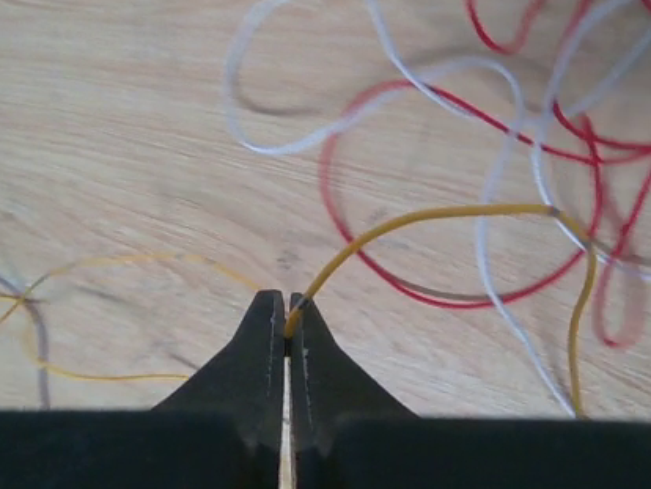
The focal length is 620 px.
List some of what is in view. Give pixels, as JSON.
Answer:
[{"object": "yellow-orange strand", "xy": [459, 214]}]

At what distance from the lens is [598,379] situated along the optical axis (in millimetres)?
204

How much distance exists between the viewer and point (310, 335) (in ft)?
0.364

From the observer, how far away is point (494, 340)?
21.9 centimetres

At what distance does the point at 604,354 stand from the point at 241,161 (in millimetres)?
155

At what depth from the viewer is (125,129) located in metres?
0.291

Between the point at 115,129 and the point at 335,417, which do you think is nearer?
the point at 335,417

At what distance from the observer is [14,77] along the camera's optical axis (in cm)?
32.5

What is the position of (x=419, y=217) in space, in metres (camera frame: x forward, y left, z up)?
(0.225, -0.034, 0.010)

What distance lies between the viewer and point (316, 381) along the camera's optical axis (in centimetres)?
9.0

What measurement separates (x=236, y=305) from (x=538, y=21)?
0.541ft

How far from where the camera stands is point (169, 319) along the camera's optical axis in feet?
0.971

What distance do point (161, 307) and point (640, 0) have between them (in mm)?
231

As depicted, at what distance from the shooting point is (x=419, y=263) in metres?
0.228

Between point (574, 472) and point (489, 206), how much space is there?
7.33 inches

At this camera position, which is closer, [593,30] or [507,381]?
[593,30]

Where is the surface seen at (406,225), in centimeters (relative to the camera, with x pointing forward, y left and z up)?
(22.8, -3.0, 0.7)

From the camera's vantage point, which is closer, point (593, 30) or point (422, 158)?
point (593, 30)
